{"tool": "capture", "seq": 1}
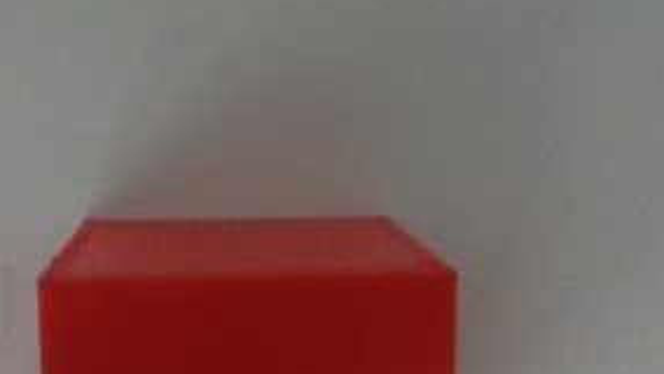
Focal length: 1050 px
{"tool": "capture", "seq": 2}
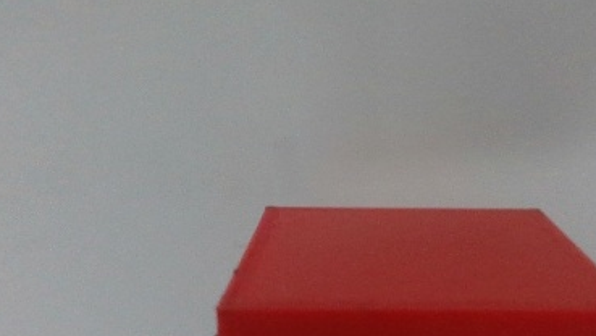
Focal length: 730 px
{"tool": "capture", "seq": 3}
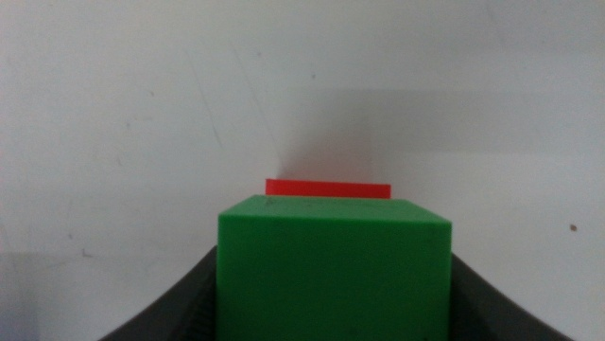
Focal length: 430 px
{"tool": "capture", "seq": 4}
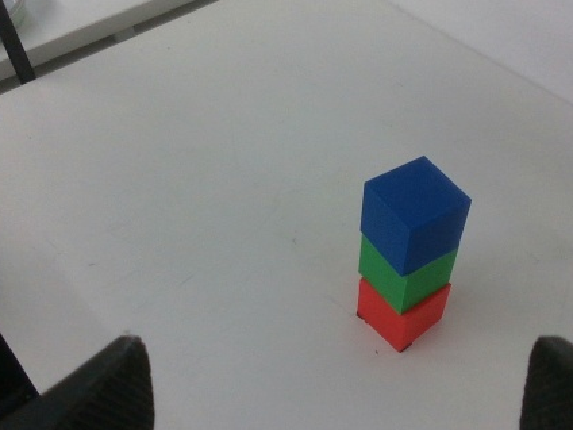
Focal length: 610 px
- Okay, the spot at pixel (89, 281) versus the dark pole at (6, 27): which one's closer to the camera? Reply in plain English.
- That would be the spot at pixel (89, 281).
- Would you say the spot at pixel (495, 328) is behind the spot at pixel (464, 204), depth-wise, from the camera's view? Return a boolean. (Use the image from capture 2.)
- false
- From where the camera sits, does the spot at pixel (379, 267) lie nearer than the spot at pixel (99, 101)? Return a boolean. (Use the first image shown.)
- true
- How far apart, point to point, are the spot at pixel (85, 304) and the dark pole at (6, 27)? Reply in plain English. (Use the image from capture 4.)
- Close to 33.6 cm.
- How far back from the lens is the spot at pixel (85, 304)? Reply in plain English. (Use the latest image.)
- Somewhere near 51.1 cm.
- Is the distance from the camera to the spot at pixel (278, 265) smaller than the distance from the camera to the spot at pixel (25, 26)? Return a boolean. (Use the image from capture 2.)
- true
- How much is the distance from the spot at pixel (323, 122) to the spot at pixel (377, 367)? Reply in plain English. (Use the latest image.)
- Roughly 29.4 cm.
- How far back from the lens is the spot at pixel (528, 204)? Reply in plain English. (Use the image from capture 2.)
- Roughly 16.7 cm.
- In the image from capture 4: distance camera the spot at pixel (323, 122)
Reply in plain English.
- 66.4 cm, roughly.
